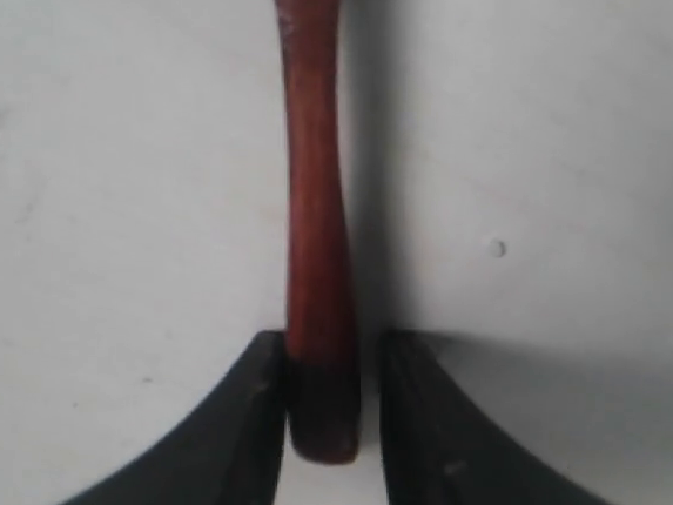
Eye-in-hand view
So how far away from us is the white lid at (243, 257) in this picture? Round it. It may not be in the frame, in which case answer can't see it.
can't see it
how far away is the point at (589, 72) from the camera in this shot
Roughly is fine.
~92 mm
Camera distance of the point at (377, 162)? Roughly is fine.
~101 mm
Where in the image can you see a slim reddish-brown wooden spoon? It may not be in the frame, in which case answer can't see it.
(315, 196)
